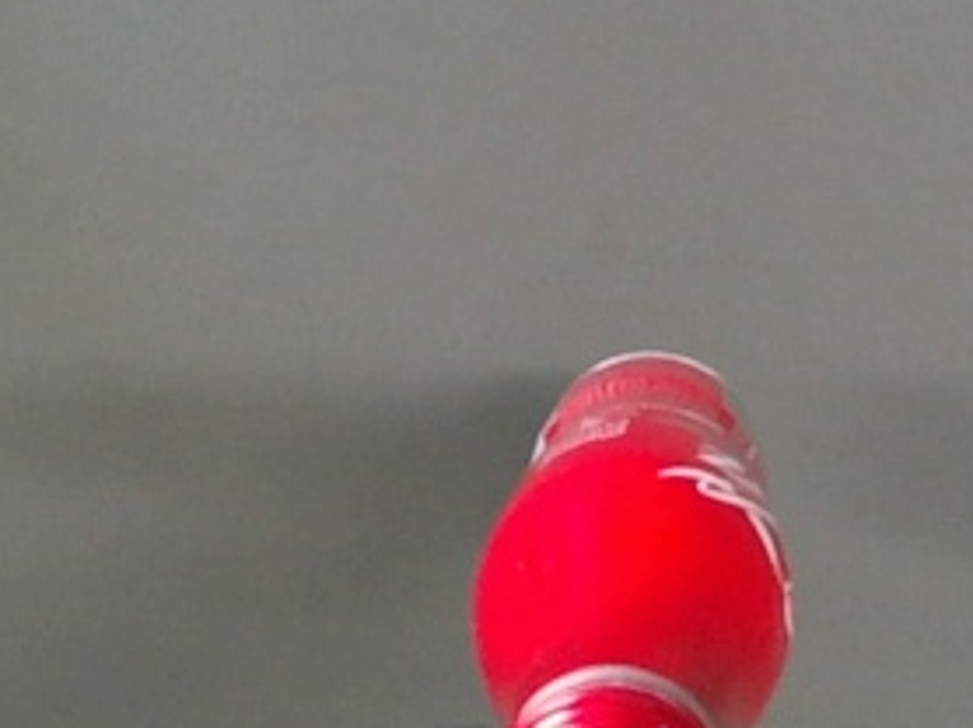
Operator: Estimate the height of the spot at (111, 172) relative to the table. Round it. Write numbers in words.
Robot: Zero centimetres
